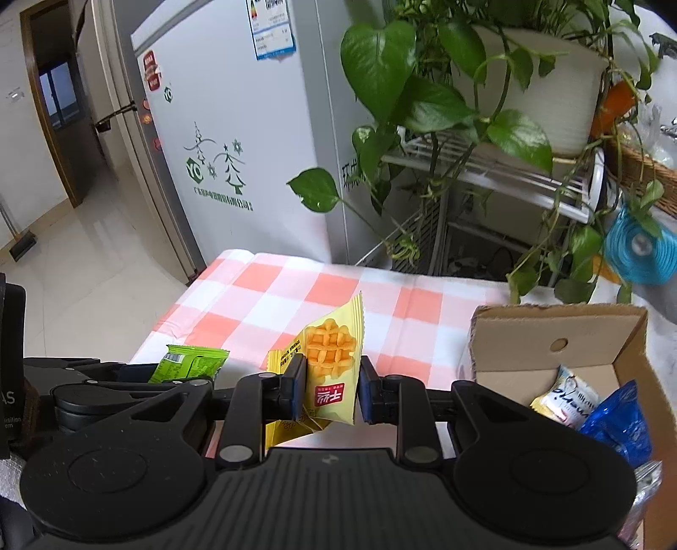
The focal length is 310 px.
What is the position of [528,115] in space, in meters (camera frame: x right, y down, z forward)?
(0.185, -0.161, 0.216)

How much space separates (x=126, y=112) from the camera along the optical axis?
556mm

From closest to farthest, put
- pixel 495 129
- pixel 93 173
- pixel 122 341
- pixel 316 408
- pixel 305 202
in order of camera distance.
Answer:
pixel 316 408, pixel 495 129, pixel 305 202, pixel 122 341, pixel 93 173

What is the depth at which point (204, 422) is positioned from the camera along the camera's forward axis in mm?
77

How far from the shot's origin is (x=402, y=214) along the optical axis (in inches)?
21.62

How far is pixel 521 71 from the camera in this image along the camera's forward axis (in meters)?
0.157

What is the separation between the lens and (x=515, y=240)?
51.2 cm

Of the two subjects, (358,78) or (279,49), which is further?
(279,49)

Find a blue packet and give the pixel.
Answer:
[617, 423]

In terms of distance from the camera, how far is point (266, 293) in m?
0.409

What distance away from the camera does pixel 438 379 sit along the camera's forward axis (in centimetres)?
28.1

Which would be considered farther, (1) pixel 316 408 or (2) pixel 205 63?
(2) pixel 205 63

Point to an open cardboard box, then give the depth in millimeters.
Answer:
(558, 339), 224 millimeters

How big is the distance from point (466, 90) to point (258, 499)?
11.26 inches

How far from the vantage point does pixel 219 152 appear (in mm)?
463

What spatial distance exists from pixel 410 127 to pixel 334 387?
209 mm

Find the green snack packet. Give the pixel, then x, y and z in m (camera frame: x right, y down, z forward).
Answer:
[186,364], at (-0.119, 0.063, 0.240)

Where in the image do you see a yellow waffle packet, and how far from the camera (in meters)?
(332, 360), 0.125 meters

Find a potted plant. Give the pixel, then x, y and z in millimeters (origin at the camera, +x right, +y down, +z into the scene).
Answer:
(486,97), at (131, -160, 204)

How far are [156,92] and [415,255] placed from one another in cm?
60.7

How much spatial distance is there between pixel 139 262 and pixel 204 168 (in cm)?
76.2

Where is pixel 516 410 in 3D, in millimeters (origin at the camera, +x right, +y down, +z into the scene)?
(50, 32, 69)
